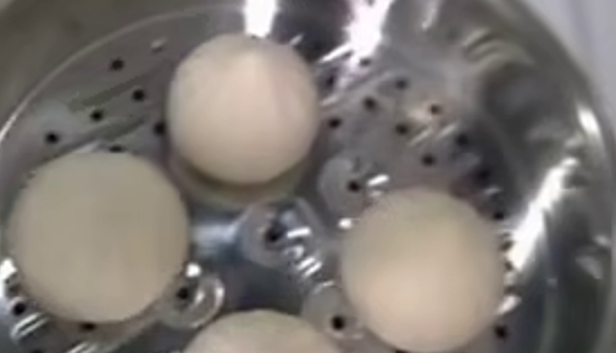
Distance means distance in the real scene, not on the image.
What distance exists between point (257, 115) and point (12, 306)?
138 mm

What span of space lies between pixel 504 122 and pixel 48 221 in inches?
8.91

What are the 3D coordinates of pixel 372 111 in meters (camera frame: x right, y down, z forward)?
(0.034, -0.034, 0.398)

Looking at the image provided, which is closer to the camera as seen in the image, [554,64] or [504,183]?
[554,64]

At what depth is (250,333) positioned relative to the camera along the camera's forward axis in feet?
0.96

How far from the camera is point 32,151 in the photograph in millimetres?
364

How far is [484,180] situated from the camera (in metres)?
0.38

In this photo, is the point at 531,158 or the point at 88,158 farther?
the point at 531,158

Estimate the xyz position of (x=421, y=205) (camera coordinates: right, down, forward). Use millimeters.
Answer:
(51, 13, 331)

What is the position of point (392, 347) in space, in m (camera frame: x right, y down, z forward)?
(0.039, 0.079, 0.340)

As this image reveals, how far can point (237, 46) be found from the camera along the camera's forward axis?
1.184 ft

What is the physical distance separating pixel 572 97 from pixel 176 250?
190 millimetres

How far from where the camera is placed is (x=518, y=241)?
1.204 feet

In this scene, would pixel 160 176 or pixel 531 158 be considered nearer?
pixel 160 176

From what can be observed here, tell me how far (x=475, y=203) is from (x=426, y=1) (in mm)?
107

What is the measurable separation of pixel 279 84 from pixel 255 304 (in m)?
0.10

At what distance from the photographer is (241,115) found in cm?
35.1

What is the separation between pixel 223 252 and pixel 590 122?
177mm

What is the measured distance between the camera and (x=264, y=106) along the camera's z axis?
1.157 feet

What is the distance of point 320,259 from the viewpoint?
1.170 feet

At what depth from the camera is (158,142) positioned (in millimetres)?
376
